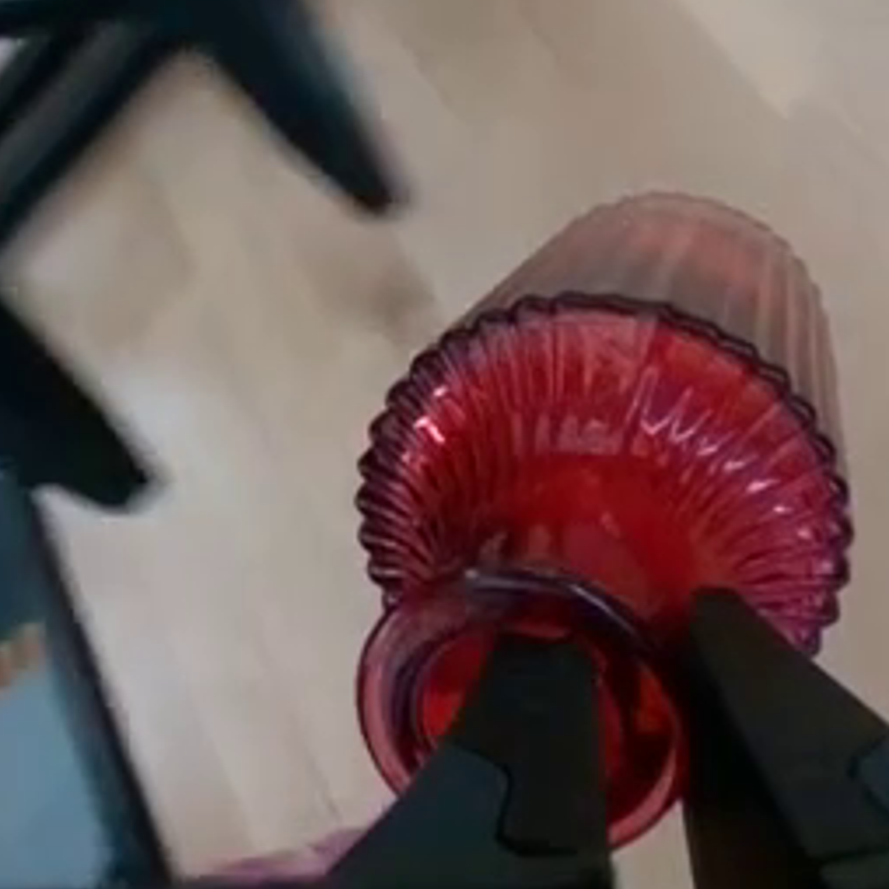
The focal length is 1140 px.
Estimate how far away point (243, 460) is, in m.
0.49
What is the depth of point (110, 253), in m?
0.56
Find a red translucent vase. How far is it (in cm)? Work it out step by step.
Pixel: (603, 456)
Edge pixels: (362, 518), (848, 518)
Size in pixels = 848 - 362 = 486 px
Physical size ~ 5.3 cm
Distance from the camera = focal length * physical size / size in pixels = 1140 * 5.3 / 486 = 12.4 cm
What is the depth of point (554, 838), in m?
0.06
